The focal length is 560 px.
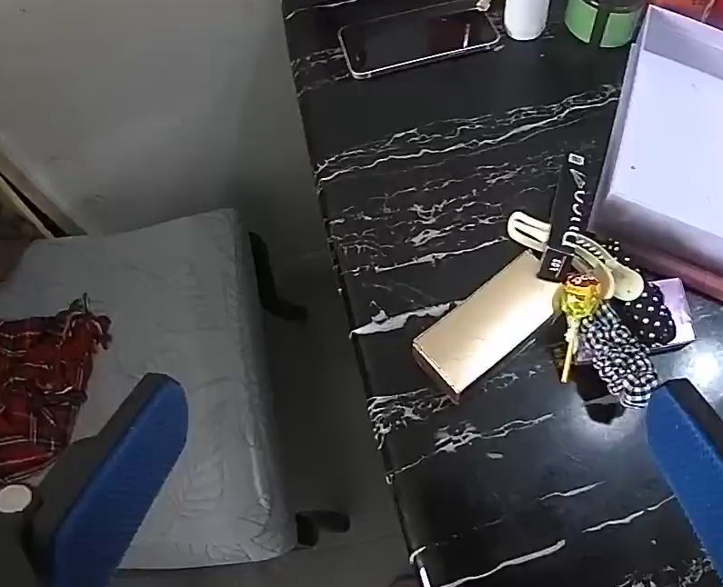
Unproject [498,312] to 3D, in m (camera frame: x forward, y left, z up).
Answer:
(0.346, -0.086, -0.013)

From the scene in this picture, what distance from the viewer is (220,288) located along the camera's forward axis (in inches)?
28.96

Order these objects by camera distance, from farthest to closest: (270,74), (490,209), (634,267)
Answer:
(270,74) → (490,209) → (634,267)

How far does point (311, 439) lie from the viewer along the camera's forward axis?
108.5cm

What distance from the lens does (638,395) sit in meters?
0.308

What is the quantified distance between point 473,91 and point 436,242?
15.1 centimetres

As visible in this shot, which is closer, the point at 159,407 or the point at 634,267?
the point at 159,407

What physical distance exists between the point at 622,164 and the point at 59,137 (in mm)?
696

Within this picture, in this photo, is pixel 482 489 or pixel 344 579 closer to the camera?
pixel 482 489

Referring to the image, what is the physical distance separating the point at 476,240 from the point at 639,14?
0.272m

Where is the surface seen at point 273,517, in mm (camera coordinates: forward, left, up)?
(629, 108, -270)

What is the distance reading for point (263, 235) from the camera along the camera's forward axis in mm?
1019

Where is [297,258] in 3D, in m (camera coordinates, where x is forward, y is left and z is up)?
(1.114, 0.127, 0.069)

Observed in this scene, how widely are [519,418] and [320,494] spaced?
778mm

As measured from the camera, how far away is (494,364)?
336mm

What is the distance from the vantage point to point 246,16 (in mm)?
577

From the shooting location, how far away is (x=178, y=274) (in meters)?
0.747

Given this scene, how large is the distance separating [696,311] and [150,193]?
2.537 feet

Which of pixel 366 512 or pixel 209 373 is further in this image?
pixel 366 512

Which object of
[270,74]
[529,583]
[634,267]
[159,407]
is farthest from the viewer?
[270,74]

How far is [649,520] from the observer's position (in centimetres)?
31.9

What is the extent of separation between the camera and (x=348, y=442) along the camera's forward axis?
108.2 cm

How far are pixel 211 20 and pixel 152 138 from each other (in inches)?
8.67
